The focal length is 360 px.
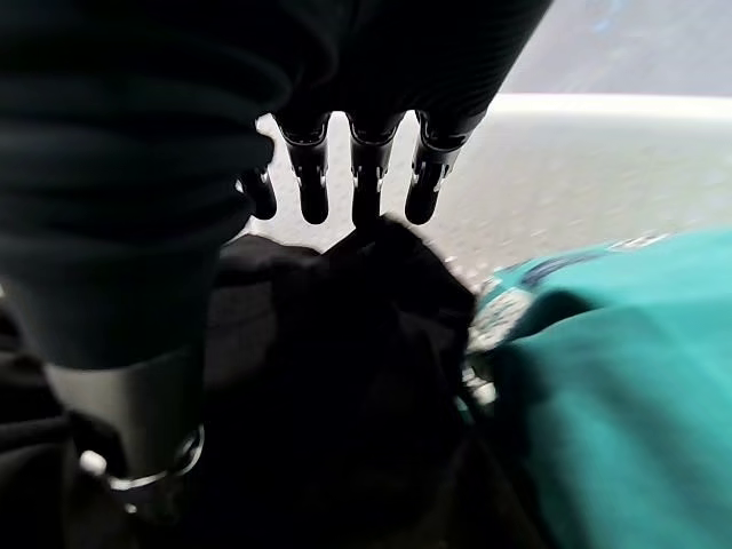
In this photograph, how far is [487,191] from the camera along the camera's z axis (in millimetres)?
215

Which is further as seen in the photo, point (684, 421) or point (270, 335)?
point (270, 335)

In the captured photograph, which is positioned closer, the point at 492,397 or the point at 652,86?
the point at 492,397

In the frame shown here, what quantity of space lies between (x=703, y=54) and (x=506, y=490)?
1.214 ft

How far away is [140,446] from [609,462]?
9.7 centimetres

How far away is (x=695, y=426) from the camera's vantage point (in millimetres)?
71

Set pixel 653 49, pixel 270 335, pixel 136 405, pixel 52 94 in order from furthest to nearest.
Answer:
pixel 653 49 → pixel 270 335 → pixel 136 405 → pixel 52 94

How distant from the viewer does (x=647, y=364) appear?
87 mm

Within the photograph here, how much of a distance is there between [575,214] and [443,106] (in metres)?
0.150

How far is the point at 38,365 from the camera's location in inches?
4.67

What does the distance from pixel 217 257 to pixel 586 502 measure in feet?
0.308

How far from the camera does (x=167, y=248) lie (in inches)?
2.16

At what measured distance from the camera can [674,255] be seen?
0.121 meters

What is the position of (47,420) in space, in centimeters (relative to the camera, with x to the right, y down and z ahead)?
(-8.6, 3.7, 10.3)

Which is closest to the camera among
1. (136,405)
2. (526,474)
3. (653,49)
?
(136,405)

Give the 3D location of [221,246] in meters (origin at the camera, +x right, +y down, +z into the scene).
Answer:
(-0.023, -0.008, 0.064)

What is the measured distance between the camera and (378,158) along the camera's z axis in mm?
114

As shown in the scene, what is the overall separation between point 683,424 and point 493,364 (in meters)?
0.051

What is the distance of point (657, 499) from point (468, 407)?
5.5cm

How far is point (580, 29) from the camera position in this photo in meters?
0.302

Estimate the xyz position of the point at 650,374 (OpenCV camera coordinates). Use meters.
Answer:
(0.071, 0.020, 0.085)

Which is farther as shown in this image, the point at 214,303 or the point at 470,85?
the point at 214,303

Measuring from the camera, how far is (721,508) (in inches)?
2.41
